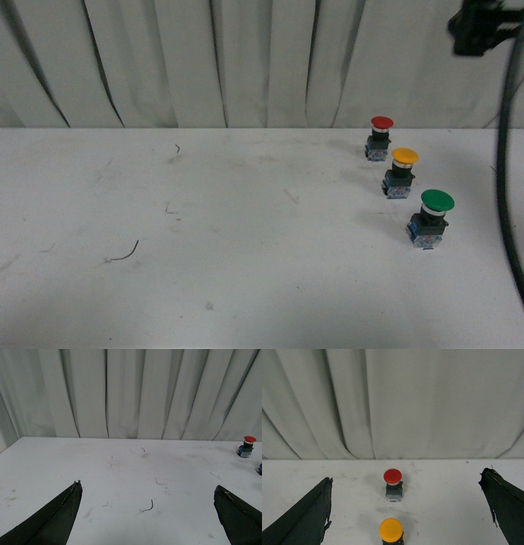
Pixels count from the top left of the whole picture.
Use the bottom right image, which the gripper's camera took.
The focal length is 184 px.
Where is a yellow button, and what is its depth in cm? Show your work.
Position in the image: (391, 531)
Edges: (379, 531), (403, 531)
Span in the image = 403 − 379 = 24 px
Actual span ≈ 3.7 cm
Depth = focal length × actual span / span in the image = 184 × 3.7 / 24 = 28.4 cm
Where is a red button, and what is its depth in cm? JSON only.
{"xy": [393, 484], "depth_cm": 37.1}
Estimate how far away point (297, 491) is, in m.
0.453
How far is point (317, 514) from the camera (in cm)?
8.3
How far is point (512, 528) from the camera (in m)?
0.080
